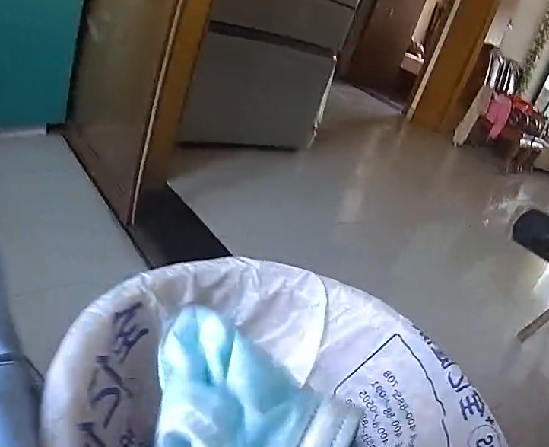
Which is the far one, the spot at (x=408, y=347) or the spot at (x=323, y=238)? The spot at (x=323, y=238)
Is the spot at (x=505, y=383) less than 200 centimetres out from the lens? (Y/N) Y
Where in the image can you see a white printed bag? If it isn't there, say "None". (x=423, y=378)
